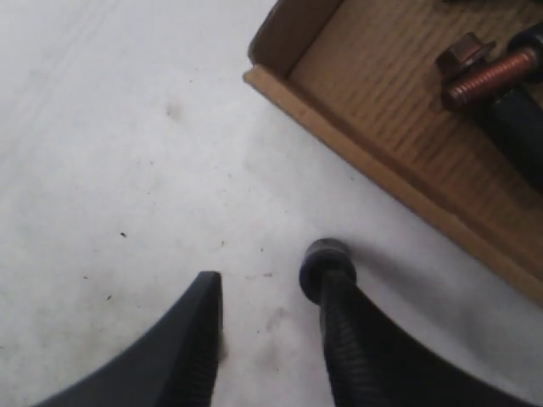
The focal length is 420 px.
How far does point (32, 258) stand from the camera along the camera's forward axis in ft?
0.586

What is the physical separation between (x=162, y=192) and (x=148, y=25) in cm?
6.9

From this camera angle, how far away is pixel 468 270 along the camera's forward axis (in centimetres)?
15.4

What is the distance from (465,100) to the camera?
0.131 meters

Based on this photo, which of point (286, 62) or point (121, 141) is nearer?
point (286, 62)

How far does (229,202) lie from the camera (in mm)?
167

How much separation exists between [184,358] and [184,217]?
3.93 inches

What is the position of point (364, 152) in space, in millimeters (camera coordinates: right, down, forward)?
(27, -9, 121)

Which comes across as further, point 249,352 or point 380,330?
point 249,352

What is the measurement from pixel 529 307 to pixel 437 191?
2.07 inches

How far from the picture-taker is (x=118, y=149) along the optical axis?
174mm

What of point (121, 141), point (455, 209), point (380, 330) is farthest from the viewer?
point (121, 141)

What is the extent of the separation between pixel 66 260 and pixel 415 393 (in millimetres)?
157

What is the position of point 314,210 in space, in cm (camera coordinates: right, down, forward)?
(1.7, 1.0, 16.2)

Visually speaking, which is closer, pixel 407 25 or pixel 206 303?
pixel 206 303

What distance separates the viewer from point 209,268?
0.168 meters

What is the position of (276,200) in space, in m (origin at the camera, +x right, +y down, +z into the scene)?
(0.002, 0.006, 0.164)

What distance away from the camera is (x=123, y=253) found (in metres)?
0.173

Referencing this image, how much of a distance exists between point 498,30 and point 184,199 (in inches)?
5.29

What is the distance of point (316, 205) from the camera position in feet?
0.532

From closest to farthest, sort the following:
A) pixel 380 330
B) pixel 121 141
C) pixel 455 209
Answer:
pixel 380 330, pixel 455 209, pixel 121 141

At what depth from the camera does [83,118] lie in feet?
0.577
